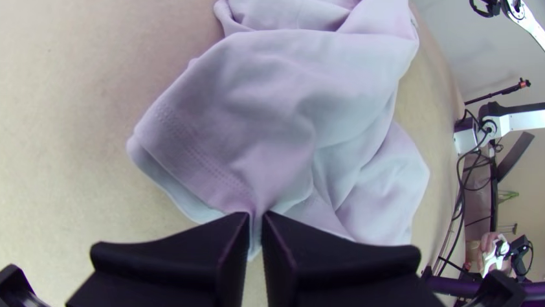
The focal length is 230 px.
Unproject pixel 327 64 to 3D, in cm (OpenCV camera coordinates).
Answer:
(3.9, -6.2, 14.6)

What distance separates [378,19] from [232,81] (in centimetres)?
17.9

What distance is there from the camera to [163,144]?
0.352 feet

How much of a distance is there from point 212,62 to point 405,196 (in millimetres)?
191

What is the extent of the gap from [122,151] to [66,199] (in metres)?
0.05

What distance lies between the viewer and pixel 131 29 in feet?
0.40

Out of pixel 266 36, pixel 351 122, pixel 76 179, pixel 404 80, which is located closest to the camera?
pixel 76 179

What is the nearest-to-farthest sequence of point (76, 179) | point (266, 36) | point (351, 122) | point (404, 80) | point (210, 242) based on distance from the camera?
point (210, 242) → point (76, 179) → point (266, 36) → point (351, 122) → point (404, 80)

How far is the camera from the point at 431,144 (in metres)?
0.30

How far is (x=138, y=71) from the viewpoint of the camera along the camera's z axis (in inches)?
4.80

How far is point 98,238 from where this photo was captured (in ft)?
0.32

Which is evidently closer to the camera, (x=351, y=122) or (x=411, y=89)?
(x=351, y=122)

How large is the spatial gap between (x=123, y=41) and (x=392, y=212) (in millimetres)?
253

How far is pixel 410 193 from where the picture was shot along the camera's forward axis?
0.18 m

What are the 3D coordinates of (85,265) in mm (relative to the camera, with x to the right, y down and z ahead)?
(-113, 70, 88)

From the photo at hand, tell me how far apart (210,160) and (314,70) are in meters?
0.09

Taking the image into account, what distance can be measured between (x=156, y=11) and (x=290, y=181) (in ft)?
0.52

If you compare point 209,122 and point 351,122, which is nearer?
point 209,122

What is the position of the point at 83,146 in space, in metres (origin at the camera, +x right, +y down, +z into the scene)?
(-0.114, -0.005, 0.100)

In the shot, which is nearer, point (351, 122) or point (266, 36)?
point (266, 36)

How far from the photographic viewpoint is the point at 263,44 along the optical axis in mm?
130

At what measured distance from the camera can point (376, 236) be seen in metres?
0.17

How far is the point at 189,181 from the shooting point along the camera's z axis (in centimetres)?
11.2
